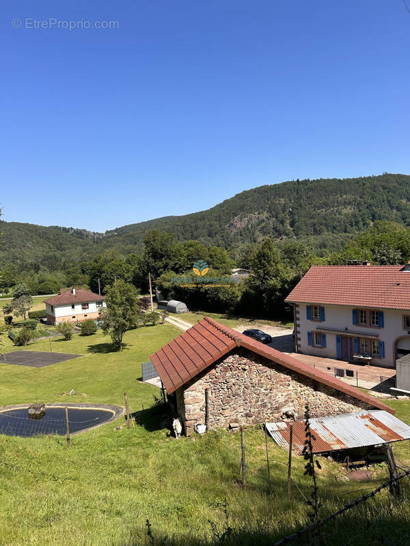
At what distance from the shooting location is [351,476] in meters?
8.98

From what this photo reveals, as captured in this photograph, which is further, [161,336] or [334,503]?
[161,336]

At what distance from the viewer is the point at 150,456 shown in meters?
9.74

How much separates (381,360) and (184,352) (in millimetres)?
15966

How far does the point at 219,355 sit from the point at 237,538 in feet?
19.6

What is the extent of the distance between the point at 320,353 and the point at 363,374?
15.5 ft

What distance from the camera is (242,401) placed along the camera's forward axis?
11211 mm

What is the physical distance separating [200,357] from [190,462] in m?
3.10

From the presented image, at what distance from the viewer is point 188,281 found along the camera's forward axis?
60125 millimetres

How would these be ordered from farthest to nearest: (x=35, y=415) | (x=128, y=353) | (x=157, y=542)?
1. (x=128, y=353)
2. (x=35, y=415)
3. (x=157, y=542)

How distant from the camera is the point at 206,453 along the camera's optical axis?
969 cm

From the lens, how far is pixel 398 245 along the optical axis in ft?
194

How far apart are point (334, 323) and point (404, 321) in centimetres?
485

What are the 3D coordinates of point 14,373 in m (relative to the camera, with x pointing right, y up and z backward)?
(-15.36, -8.14, -28.14)

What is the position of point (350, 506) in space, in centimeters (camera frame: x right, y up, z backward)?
(193, -310, -464)

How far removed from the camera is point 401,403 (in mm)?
16781

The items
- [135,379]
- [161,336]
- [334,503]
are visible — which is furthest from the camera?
[161,336]

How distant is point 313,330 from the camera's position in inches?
1043

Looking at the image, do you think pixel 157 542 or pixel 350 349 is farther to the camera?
pixel 350 349

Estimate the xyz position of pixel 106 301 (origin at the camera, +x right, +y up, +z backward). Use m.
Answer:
(-10.28, -2.97, -36.53)

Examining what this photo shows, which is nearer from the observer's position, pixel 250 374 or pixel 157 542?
pixel 157 542

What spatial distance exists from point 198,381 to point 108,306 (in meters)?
27.0

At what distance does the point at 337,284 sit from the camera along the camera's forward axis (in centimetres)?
2611
